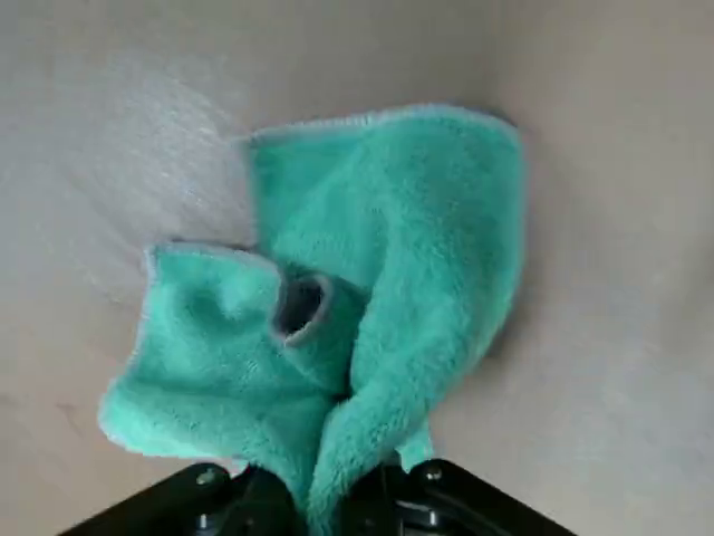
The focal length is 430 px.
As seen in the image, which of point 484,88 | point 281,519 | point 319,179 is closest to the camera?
point 281,519

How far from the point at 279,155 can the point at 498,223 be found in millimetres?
92

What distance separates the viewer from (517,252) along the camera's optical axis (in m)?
0.164

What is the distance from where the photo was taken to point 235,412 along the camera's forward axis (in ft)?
0.500

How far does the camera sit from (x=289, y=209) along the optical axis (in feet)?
0.606

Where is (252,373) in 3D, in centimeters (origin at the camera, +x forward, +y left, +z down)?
(16.8, 4.1, 4.0)

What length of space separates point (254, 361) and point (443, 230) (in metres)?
0.088

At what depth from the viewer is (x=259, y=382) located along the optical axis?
16.6 centimetres

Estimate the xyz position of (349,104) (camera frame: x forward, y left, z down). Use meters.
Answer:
(0.168, 0.003, -0.064)

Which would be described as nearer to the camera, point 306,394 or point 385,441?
point 385,441

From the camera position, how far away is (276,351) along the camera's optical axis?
168 millimetres

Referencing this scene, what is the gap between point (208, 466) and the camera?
13.7 cm

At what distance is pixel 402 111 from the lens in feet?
0.537

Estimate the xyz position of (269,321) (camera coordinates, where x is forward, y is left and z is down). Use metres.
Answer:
(0.173, 0.036, 0.021)

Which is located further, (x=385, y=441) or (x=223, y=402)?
(x=223, y=402)

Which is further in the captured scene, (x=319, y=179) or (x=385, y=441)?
(x=319, y=179)

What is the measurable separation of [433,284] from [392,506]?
6.7 centimetres

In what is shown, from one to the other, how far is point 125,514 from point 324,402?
68 millimetres

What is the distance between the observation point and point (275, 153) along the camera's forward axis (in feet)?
0.590

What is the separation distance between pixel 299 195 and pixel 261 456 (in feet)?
0.332

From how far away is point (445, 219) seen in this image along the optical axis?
147 mm

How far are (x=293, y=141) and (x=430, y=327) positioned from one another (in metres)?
0.094

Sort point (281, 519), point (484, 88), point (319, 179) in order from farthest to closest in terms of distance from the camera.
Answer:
point (319, 179)
point (484, 88)
point (281, 519)
